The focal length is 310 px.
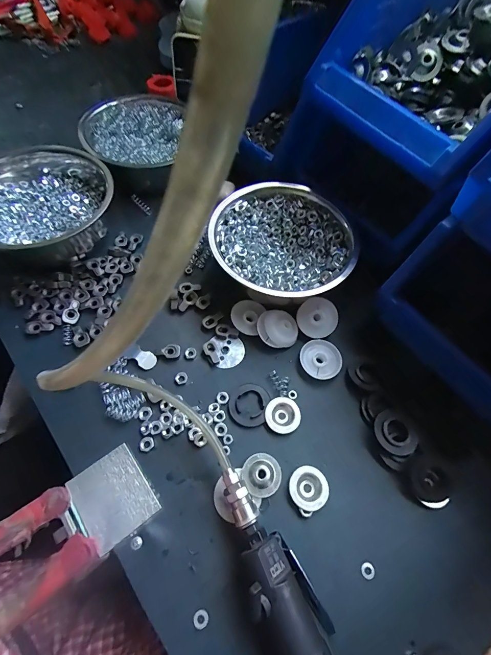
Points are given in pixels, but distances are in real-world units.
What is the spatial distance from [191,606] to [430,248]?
0.40 metres

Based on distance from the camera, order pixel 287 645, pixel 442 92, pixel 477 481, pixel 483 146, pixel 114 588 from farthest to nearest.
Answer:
pixel 114 588 > pixel 442 92 > pixel 477 481 > pixel 483 146 > pixel 287 645

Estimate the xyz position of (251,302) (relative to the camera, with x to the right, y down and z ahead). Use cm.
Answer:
(0.9, -3.3, 40.2)

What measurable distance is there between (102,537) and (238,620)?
0.14 metres

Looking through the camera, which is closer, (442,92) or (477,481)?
(477,481)

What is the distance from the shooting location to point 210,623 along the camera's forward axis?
267mm

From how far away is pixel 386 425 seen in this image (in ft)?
1.08

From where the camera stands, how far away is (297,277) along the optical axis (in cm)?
36.9

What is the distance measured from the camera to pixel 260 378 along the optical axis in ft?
1.21

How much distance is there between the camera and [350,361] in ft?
1.24

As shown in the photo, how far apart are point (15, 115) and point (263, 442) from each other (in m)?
0.74

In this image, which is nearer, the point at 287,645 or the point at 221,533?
the point at 287,645

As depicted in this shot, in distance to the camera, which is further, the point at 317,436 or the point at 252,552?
the point at 317,436

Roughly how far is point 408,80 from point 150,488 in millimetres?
532

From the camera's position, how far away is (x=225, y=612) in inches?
10.68

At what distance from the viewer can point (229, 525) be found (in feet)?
1.00

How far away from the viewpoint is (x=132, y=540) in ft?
0.96

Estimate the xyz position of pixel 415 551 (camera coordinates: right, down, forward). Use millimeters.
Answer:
(162, 212, 298)

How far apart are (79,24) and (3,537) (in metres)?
0.90

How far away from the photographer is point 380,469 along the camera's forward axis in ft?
1.08

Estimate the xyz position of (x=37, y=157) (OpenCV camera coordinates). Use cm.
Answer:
(-29.6, -24.3, 44.3)

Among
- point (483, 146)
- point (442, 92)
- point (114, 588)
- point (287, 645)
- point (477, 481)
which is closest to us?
point (287, 645)

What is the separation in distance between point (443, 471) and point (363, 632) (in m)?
0.16
